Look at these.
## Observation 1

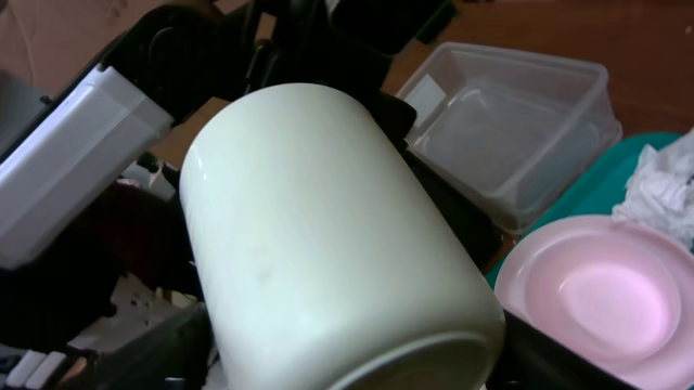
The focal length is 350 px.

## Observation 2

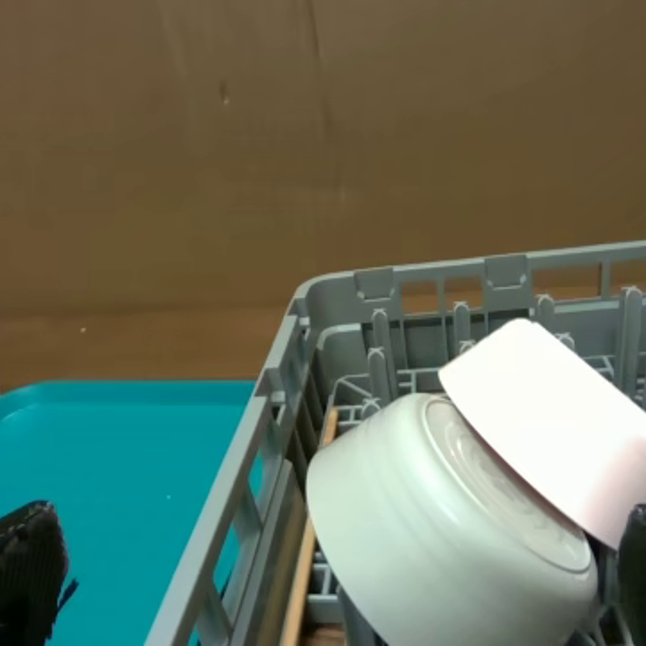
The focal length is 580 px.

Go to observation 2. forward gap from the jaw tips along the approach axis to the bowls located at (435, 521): 0.071 metres
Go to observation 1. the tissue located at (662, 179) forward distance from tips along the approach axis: 0.251 metres
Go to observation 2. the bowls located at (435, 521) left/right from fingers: right: 0.030 metres
